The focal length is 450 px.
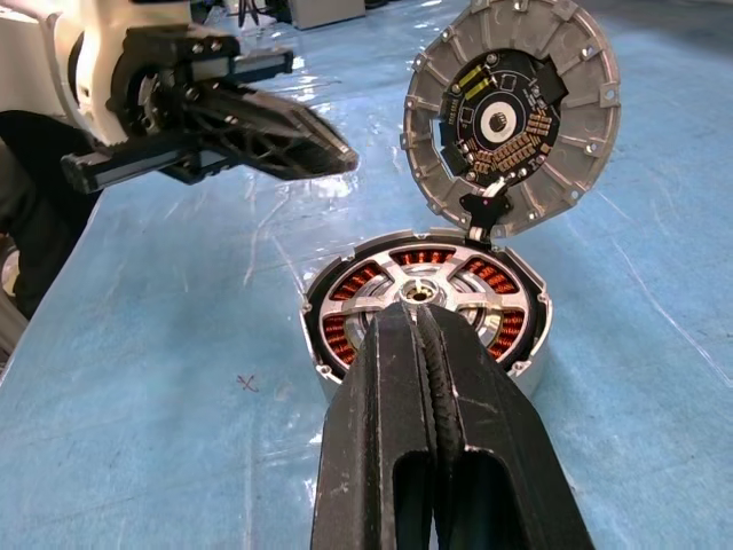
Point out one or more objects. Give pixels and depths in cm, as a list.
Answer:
- spoked rotor [415,275]: 17.6 cm

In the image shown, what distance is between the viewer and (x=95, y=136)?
7.33 inches

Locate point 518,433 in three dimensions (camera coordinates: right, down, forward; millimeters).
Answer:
(22, 22, 63)

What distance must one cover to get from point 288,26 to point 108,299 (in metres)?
0.710

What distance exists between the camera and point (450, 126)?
0.606ft

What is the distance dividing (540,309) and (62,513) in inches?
7.67

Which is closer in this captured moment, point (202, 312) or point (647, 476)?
point (647, 476)

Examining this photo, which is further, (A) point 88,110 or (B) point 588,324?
(B) point 588,324

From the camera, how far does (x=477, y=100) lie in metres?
0.175

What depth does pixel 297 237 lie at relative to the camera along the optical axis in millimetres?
288

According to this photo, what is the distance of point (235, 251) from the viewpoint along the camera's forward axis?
285 millimetres

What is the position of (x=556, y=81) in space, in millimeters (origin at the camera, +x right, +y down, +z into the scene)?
(69, -68, 157)

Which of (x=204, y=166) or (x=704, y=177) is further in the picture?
(x=704, y=177)

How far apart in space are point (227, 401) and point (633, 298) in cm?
19.2

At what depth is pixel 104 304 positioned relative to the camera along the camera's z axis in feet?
0.871

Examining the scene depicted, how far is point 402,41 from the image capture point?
2.036ft

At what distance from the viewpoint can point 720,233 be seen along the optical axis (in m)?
0.235
